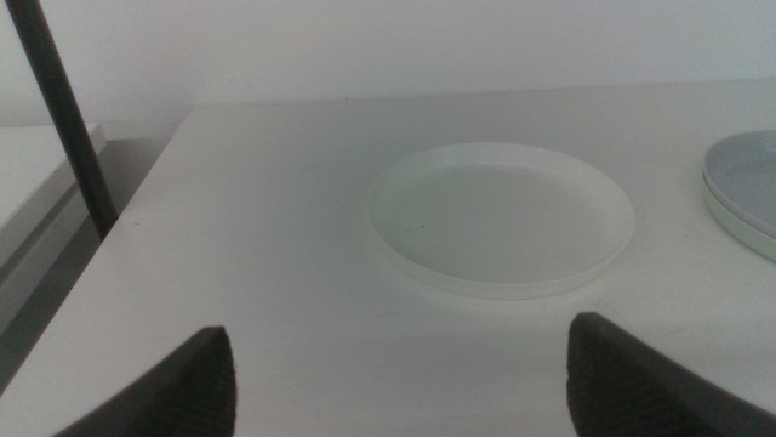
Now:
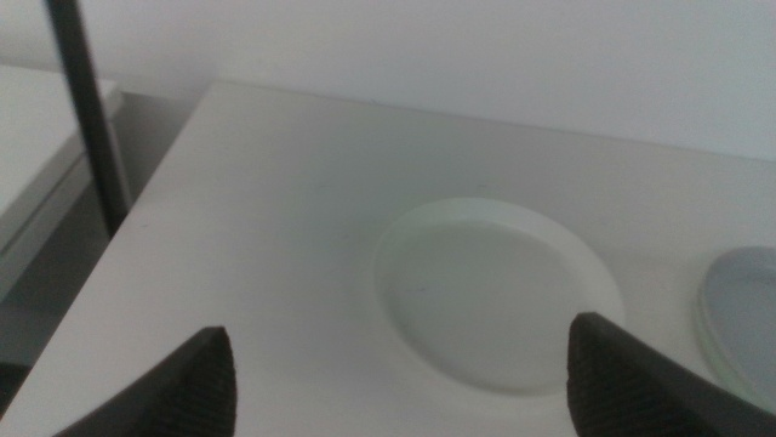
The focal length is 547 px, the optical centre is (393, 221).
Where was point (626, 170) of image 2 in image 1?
[604, 107]
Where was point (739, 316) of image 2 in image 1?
[748, 192]
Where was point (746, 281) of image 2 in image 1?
[747, 165]
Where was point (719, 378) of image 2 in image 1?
[744, 244]
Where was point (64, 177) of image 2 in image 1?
[55, 206]
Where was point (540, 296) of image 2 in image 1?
[542, 211]
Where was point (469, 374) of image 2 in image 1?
[484, 282]
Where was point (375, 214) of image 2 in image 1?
[363, 178]
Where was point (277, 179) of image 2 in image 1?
[262, 168]
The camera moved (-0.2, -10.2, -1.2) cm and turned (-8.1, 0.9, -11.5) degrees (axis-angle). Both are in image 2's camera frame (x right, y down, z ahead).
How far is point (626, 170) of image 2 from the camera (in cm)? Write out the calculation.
Match in image 1: (604, 107)
Lens distortion: small
With the camera's turn undone = (604, 107) rotated by (8.1, -0.9, 11.5) degrees = (628, 71)
Shift in y = 71 − 170 = -99 px
Pixels from centre = 71 − 221 = -150 px
Depth = (focal length × move down − pixels from centre × move ahead) ÷ shift = (547 × (-10.2) − (-150) × (-1.2)) ÷ (-99) = (-5579.4 − 180) ÷ (-99) = -5759.4 ÷ (-99) = 58.2 cm
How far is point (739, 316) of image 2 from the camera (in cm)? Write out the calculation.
Match in image 1: (748, 192)
Lens distortion: small
With the camera's turn undone = (748, 192) rotated by (8.1, -0.9, 11.5) degrees = (745, 186)
Shift in y = 186 − 316 = -130 px
Pixels from centre = 186 − 221 = -35 px
Depth = (focal length × move down − pixels from centre × move ahead) ÷ shift = (547 × (-10.2) − (-35) × (-1.2)) ÷ (-130) = (-5579.4 − 42) ÷ (-130) = -5621.4 ÷ (-130) = 43.2 cm
